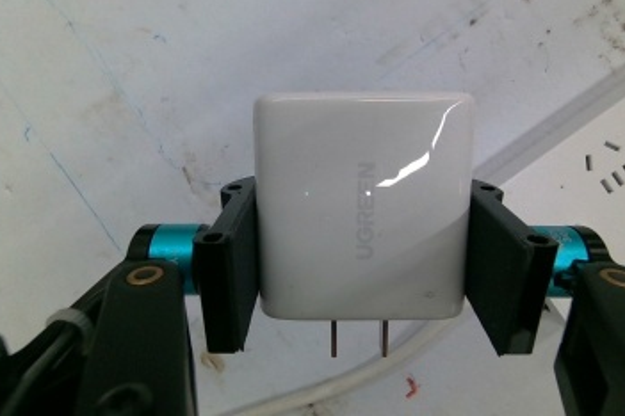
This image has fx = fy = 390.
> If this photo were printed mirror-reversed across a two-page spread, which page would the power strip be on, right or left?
left
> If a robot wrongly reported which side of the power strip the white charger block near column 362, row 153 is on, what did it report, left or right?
right
